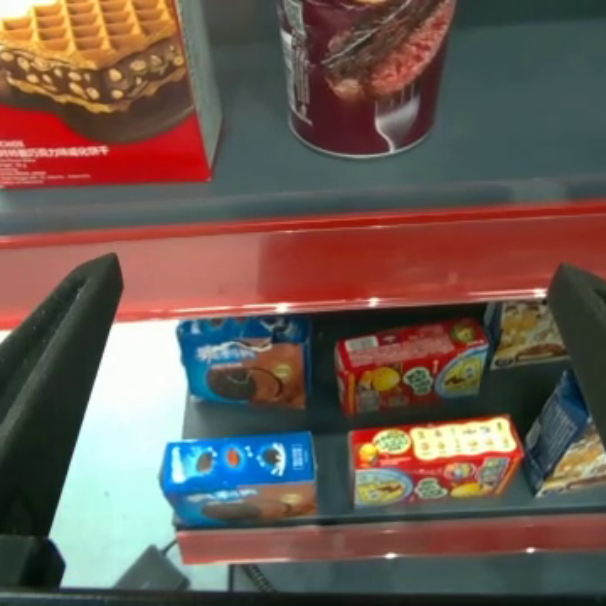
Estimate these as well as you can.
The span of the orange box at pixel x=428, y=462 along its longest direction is 14.4 centimeters.
